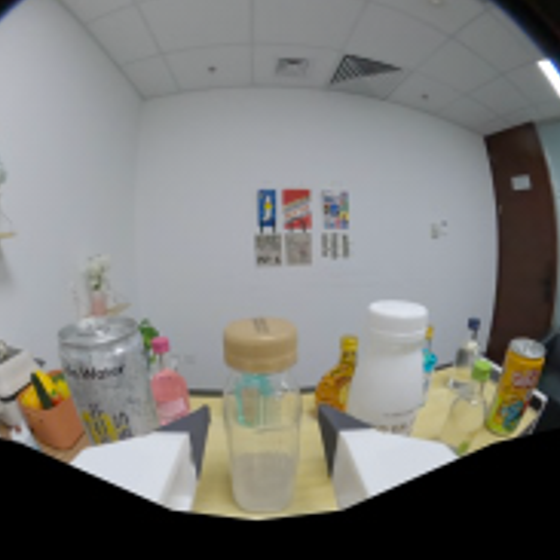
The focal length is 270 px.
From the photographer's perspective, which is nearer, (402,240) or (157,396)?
(157,396)

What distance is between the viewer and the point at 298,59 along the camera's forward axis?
1.402 meters

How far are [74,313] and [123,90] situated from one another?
63.50 inches

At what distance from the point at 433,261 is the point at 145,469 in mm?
2520

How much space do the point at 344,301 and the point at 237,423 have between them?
6.657 ft

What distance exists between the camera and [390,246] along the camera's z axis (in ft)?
6.752

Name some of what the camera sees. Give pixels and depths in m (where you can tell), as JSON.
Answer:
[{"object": "worktop", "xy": [310, 475], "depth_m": 0.180}, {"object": "clear jar", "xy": [261, 420]}]

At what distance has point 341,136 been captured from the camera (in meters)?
1.902

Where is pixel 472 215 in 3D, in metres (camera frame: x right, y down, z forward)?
(1.989, -0.647, 2.131)

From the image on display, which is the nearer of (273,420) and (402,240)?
(273,420)

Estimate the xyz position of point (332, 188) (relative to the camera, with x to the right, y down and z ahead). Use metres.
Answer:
(0.408, -0.702, 1.949)

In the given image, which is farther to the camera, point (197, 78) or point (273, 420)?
point (197, 78)

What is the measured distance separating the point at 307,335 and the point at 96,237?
1.663m

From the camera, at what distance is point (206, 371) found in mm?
2039

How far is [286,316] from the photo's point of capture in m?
2.042

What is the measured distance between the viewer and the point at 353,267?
2.045m

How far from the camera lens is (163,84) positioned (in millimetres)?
1533

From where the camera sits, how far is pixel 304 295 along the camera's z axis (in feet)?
6.667
